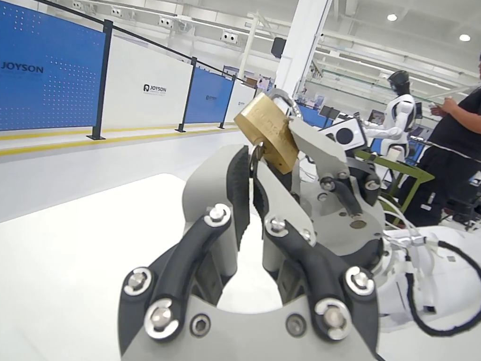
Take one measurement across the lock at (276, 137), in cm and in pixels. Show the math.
Actual span ≈ 5.4 cm
Endpoints: (247, 105), (295, 159)
Span in pixels = √((295 - 247)² + (159 - 105)²) = 72 px
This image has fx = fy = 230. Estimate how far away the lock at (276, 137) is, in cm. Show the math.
Depth = focal length · actual span / span in pixels = 230 · 5.4 / 72 = 17.2 cm
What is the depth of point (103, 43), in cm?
199.9
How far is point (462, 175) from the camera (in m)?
1.605
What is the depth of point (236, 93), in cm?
478.4
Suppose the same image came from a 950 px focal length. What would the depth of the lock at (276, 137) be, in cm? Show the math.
Depth = focal length · actual span / span in pixels = 950 · 5.4 / 72 = 71.2 cm
